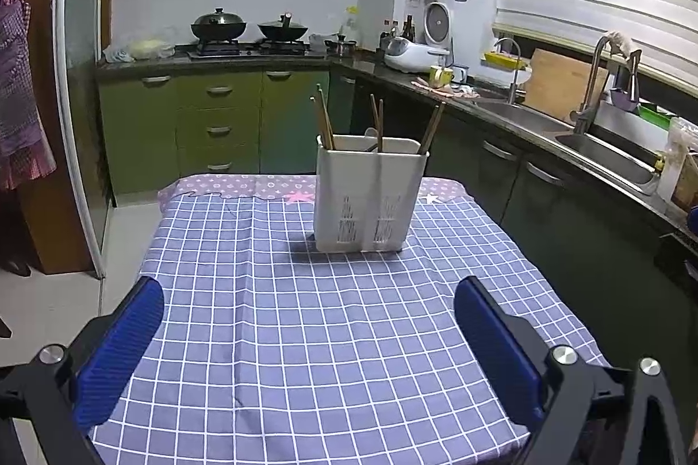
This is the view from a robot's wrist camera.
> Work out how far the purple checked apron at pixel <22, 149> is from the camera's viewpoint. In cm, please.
I'd say 96.3 cm.
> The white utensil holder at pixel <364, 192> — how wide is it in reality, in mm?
Approximately 140 mm.
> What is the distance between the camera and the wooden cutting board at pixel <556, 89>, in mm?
I'd say 1193 mm.
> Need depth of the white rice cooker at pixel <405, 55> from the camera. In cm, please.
Looks like 165.7 cm.
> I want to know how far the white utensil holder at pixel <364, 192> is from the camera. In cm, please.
About 46.1 cm from the camera.
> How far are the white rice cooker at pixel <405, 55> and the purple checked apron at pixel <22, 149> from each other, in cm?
Just about 174.7 cm.
